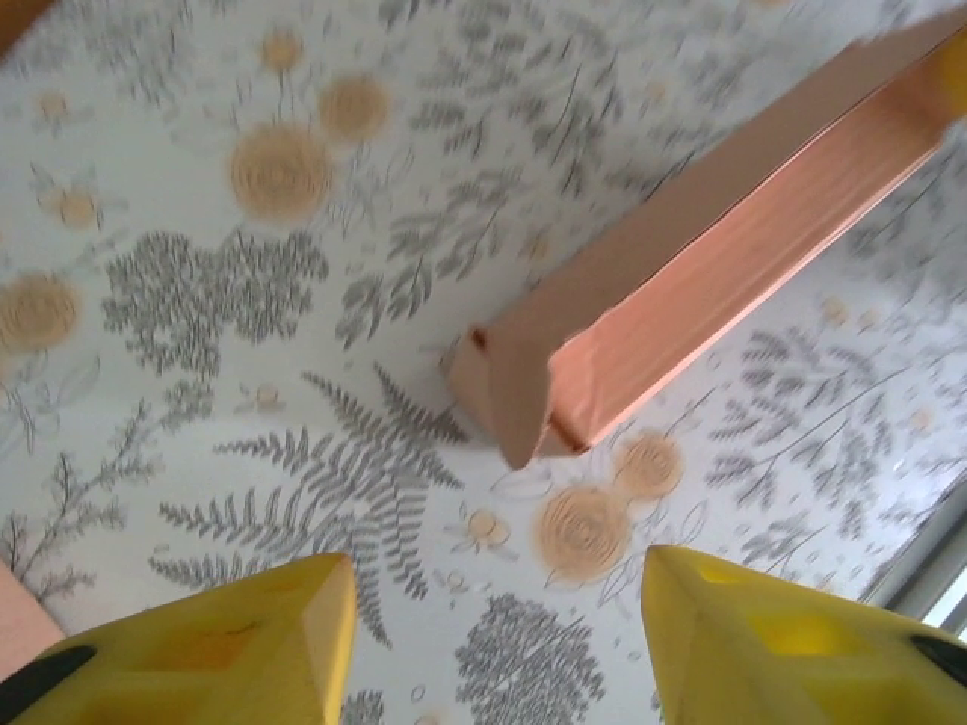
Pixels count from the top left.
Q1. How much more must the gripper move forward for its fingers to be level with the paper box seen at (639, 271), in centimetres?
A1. 5.1

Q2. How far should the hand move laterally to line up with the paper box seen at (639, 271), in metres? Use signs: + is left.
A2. -0.030

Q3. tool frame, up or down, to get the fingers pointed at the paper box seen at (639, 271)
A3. up

